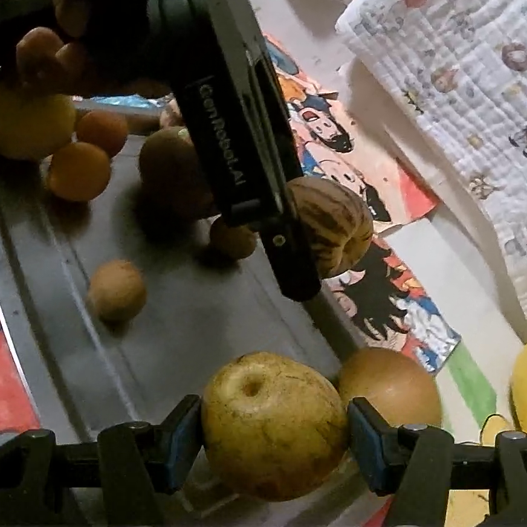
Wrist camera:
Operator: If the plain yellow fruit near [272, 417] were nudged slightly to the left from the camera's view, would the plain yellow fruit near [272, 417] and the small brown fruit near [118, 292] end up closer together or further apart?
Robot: closer together
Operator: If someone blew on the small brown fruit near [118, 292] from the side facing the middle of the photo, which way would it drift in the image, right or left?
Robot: left
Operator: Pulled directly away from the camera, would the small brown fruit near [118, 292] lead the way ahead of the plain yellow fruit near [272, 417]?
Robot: yes
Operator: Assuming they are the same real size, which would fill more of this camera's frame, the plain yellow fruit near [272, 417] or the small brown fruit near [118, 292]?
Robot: the plain yellow fruit
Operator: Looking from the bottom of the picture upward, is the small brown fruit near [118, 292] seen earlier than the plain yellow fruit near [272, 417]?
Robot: no
